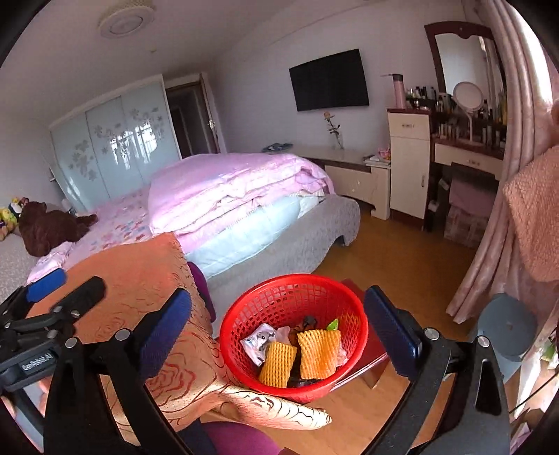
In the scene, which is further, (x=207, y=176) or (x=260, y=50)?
(x=260, y=50)

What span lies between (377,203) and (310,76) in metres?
1.43

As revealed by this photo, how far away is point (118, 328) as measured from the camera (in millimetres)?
235

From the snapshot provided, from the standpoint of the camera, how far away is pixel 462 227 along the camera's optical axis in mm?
974

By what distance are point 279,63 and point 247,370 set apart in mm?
2747

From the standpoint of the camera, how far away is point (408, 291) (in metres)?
0.86

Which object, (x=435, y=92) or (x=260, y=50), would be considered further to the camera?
(x=260, y=50)

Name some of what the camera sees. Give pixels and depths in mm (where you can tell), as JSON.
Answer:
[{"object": "pink quilt", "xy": [230, 189], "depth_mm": 865}, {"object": "wood floor", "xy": [394, 259], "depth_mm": 1076}, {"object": "red mesh basket", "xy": [275, 301]}, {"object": "white printed wrapper", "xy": [259, 341], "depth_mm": 310}, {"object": "grey chair", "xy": [506, 329]}]

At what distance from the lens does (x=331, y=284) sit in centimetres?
32.6

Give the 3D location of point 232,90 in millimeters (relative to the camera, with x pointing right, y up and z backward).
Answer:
(-743, 2324, -2984)

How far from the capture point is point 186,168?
4.817 feet

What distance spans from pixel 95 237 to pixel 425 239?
213.9cm

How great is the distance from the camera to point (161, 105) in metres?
2.84

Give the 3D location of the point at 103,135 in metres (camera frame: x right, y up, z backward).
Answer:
(-2.877, 1.564, -2.432)

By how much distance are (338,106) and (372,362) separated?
77.92 inches

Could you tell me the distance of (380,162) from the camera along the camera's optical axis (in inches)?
51.05

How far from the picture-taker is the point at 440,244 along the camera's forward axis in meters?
1.06

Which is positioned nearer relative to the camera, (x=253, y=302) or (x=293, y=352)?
(x=293, y=352)
